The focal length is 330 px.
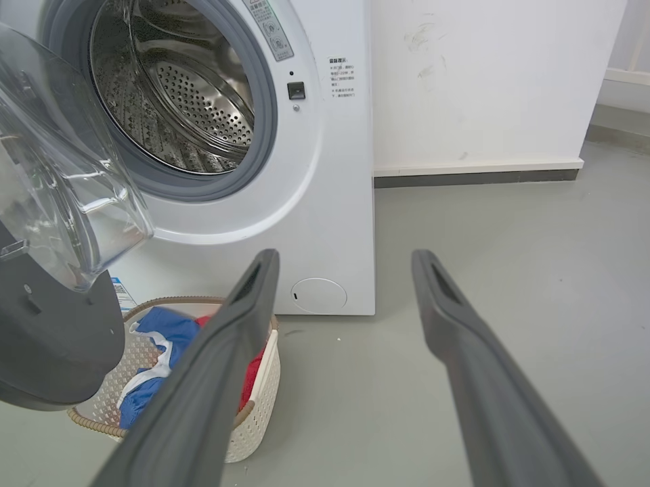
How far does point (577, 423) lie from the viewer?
1.686ft

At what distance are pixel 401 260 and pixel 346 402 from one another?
1.310ft

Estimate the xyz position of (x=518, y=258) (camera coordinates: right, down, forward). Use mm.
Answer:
(489, 38, 820)

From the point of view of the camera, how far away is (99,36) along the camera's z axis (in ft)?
1.812

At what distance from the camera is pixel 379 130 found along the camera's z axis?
40.90 inches

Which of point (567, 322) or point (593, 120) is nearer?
point (567, 322)

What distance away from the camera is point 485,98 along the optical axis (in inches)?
37.26

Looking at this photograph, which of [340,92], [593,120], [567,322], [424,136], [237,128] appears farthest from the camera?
[593,120]

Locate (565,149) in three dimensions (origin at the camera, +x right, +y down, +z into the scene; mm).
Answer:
(763, -298, 1012)

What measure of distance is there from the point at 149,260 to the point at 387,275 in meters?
0.530

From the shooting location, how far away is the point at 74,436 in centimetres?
60.0

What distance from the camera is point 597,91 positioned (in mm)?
899

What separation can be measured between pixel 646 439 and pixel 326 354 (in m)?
0.545

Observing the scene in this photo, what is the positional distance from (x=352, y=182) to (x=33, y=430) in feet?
2.425

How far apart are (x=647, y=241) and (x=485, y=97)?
0.579m

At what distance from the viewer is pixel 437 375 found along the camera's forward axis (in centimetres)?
61.2

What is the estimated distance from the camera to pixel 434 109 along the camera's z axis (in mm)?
981

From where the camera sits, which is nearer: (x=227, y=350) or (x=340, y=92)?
(x=227, y=350)

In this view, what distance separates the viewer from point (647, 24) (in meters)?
1.120

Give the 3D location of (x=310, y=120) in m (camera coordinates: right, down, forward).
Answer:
(-0.021, -0.175, 0.471)

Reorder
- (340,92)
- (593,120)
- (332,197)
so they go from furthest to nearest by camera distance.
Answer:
1. (593,120)
2. (332,197)
3. (340,92)

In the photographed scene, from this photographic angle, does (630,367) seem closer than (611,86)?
Yes

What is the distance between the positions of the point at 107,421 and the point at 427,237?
0.803m
